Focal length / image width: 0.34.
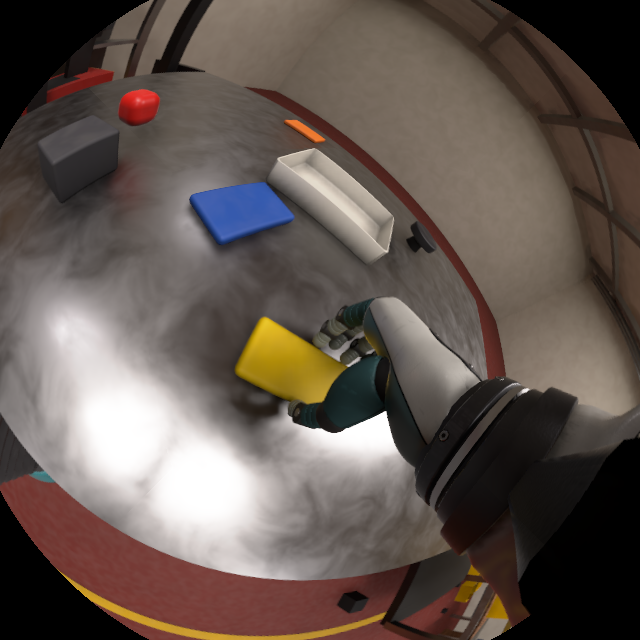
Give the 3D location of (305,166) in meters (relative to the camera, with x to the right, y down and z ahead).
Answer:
(-0.030, -0.312, 0.369)

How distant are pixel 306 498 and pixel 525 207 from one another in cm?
686.1

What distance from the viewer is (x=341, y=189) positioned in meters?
0.396

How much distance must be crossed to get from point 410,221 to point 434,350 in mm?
687

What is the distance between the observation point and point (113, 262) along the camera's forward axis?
0.129 meters

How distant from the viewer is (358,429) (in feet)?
0.716

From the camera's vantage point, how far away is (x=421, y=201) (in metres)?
4.606

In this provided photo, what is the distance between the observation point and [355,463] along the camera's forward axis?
0.199m

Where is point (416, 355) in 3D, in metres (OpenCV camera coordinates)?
(0.039, 0.014, 0.082)

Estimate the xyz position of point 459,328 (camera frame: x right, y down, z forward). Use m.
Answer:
(0.395, 0.024, 0.533)

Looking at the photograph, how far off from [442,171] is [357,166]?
525.9 cm

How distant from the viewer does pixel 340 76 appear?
8.961 ft

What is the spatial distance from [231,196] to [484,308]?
6.980 meters

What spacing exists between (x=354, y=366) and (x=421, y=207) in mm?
6062

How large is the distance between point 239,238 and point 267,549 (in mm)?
311

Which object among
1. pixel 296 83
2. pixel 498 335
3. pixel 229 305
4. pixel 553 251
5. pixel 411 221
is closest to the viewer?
pixel 229 305

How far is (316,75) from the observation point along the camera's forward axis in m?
2.810

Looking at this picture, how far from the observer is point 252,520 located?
4.77 inches

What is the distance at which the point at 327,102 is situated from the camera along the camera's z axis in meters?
3.369

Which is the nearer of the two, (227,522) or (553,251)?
(227,522)

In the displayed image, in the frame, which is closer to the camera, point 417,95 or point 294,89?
point 417,95

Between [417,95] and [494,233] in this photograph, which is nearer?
[417,95]

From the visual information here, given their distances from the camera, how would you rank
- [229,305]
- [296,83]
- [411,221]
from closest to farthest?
[229,305]
[411,221]
[296,83]
